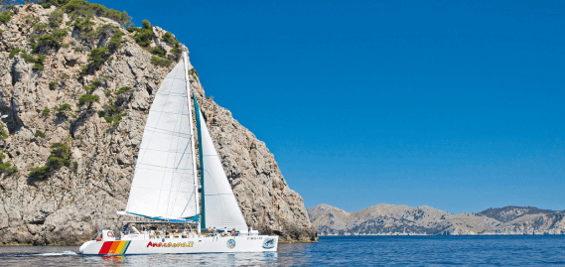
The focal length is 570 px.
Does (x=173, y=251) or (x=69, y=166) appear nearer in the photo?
(x=173, y=251)

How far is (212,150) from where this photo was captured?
44.2 meters

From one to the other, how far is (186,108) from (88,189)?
28.5m

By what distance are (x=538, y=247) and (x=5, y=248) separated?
5814 cm

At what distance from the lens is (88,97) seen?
7428 centimetres

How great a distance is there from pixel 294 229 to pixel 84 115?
3203 cm

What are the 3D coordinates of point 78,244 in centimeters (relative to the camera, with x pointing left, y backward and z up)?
(2286, -6429, -1249)

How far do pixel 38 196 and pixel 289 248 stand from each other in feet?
105

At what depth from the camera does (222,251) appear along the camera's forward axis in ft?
141

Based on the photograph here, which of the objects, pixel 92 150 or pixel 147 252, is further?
pixel 92 150

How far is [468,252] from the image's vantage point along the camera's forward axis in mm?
53118

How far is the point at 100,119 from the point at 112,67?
312 inches

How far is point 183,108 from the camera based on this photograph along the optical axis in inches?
1758

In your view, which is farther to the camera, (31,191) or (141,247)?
(31,191)

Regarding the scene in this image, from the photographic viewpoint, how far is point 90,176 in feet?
226

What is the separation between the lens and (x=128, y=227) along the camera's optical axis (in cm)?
4607

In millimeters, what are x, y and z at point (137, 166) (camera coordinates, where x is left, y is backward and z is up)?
(11175, -44052, -2523)

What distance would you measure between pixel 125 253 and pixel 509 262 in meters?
26.7

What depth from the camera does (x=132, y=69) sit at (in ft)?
256

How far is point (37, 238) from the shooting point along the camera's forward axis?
6449 centimetres

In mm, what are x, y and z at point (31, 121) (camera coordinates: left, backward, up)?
(32617, -74196, 1549)
